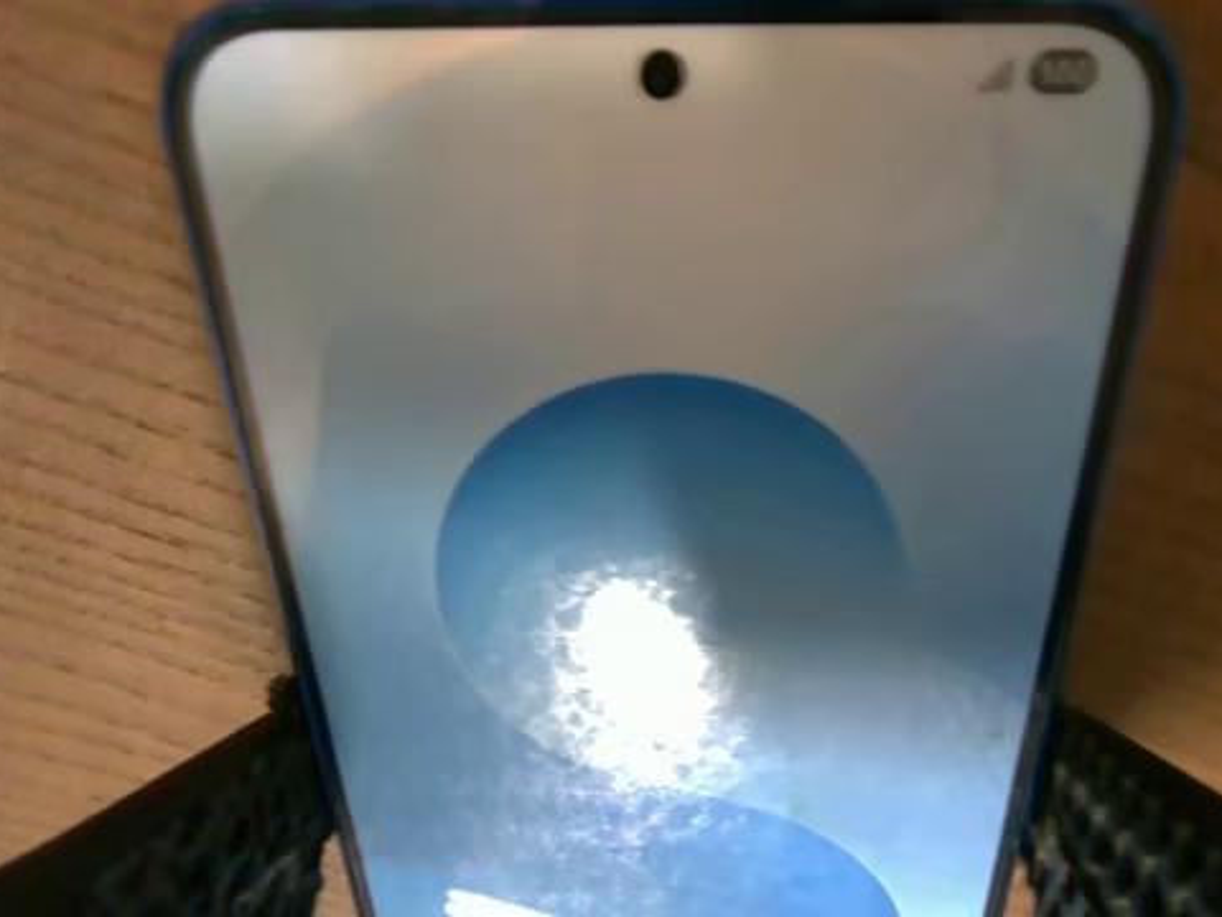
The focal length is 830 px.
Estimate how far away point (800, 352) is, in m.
0.070
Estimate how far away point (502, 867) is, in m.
0.095
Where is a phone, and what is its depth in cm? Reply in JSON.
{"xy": [673, 268], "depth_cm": 6.7}
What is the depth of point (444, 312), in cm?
7.0
